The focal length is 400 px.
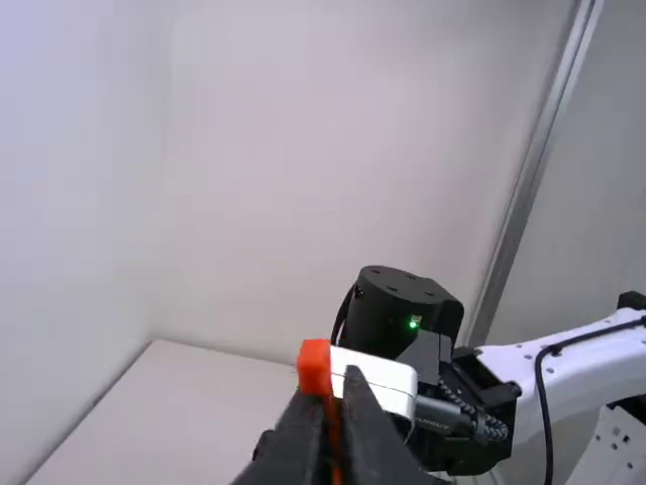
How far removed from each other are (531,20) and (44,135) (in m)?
0.900

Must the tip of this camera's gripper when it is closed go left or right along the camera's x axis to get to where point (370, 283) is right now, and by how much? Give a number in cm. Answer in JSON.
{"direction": "right", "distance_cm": 2.4}

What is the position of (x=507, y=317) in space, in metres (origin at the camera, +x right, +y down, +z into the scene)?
(0.435, 0.177, 0.973)

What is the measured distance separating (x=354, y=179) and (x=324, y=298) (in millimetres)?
302

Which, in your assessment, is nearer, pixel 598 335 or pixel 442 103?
pixel 598 335

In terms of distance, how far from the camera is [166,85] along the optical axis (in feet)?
2.808

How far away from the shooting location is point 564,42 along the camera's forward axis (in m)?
0.786

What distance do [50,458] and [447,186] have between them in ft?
2.976

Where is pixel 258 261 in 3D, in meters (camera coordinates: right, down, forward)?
(-0.177, 0.036, 0.962)

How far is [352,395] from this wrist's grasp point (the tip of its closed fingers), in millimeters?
20

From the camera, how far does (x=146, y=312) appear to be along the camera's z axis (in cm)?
96.4

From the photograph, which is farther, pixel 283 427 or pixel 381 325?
pixel 381 325

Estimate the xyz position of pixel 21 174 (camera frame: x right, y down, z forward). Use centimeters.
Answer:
(-40.4, -9.4, 50.8)

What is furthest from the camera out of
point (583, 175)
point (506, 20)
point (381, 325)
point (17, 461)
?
point (583, 175)

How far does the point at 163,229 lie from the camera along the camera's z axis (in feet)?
3.102

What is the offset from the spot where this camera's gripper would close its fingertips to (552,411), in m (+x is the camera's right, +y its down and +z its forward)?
(0.174, 0.096, 0.213)

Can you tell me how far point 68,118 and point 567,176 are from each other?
38.00 inches

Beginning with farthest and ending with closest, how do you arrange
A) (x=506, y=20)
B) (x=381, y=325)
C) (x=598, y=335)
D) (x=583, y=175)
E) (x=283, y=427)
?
(x=583, y=175)
(x=506, y=20)
(x=598, y=335)
(x=381, y=325)
(x=283, y=427)

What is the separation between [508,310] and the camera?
968 millimetres

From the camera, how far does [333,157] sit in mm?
890

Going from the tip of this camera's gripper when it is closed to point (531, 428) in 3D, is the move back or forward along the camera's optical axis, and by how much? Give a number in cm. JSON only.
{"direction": "forward", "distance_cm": 20.3}

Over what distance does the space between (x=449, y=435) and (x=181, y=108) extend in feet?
2.799

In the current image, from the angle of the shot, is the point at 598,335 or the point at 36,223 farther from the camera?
the point at 36,223

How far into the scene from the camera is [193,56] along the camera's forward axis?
83.7cm

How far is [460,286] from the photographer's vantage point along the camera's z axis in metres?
0.966

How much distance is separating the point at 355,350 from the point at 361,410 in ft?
0.605

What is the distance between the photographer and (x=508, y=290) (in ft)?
3.132
